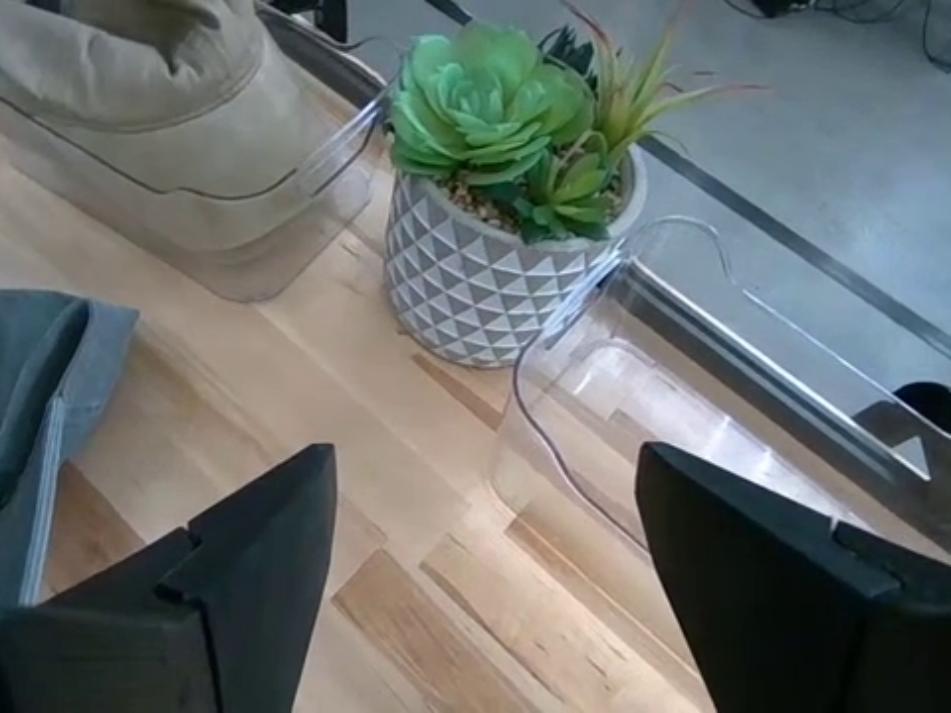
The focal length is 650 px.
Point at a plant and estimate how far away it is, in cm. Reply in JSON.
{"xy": [494, 105], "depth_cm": 29.6}
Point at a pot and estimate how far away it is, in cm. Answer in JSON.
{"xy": [480, 286], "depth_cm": 33.4}
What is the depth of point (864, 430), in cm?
40.8
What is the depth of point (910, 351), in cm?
157.0
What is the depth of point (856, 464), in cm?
40.8
